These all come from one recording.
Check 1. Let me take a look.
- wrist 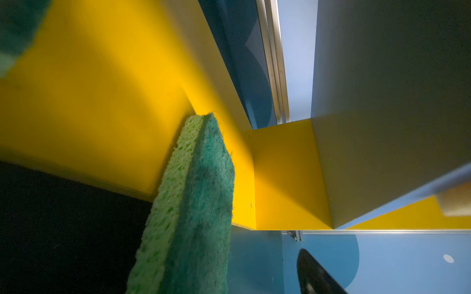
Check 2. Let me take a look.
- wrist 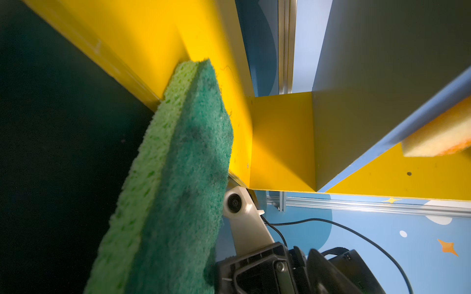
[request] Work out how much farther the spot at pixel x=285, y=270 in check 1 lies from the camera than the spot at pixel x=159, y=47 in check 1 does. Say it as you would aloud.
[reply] Sixty-two centimetres.
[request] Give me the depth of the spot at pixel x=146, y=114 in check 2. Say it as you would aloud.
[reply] Nine centimetres.
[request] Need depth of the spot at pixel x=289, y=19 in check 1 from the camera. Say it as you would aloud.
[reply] Thirty centimetres.
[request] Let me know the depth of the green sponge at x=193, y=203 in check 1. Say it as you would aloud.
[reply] Nine centimetres.
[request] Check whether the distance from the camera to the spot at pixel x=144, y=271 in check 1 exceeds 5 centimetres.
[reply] Yes.
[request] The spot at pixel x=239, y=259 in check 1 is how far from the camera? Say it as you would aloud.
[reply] Twenty-three centimetres.
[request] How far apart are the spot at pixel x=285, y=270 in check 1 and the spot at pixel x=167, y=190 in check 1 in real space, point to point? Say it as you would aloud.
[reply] Eighty-one centimetres.
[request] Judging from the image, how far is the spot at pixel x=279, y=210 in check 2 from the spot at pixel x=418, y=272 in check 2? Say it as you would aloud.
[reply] Fifty-seven centimetres.
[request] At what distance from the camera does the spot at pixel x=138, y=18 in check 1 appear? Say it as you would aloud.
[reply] Nine centimetres.
